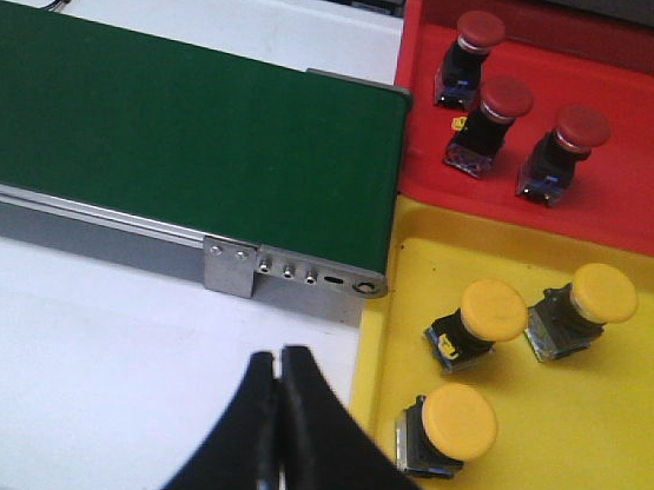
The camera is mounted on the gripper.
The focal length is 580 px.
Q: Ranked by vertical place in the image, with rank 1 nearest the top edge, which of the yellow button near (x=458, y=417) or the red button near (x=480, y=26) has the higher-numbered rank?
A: The yellow button.
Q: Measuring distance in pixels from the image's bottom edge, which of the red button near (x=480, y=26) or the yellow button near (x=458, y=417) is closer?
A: The yellow button.
